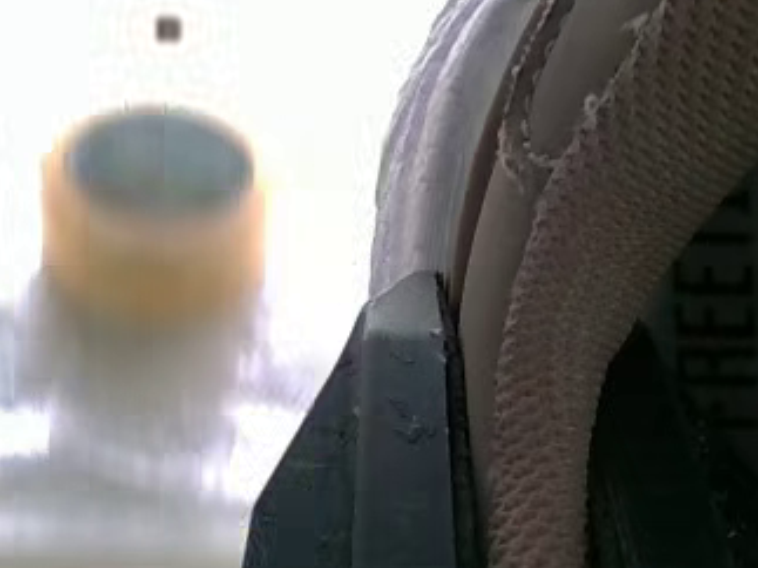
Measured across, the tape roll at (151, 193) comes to 92 millimetres.
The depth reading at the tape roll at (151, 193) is 380 millimetres.
